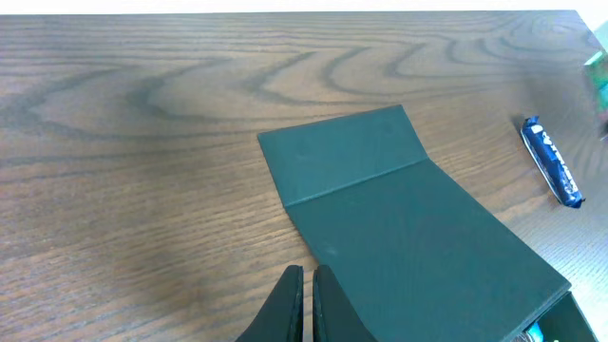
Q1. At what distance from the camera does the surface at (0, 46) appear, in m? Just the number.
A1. 0.250

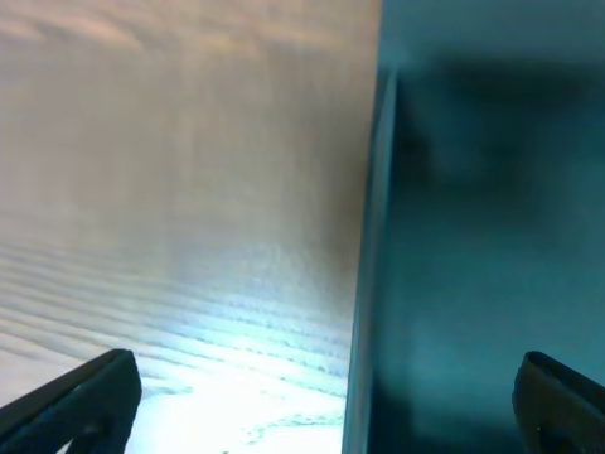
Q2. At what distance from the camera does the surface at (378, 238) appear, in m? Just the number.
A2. 0.200

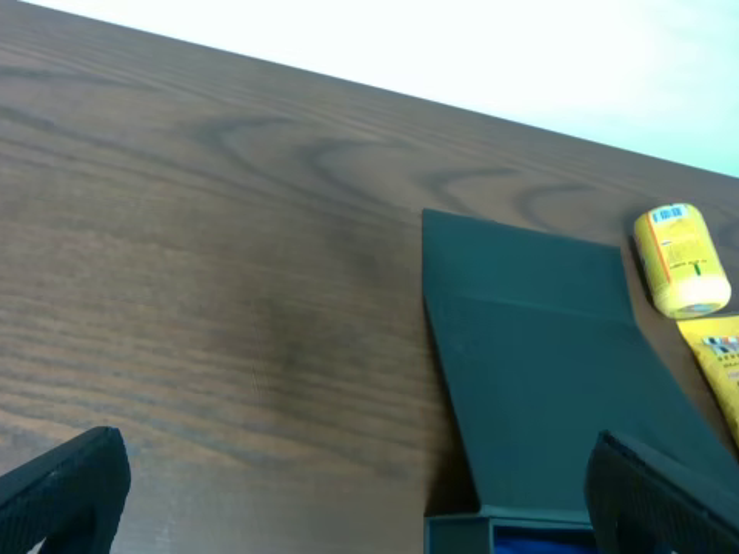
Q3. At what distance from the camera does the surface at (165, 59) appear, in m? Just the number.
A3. 0.428

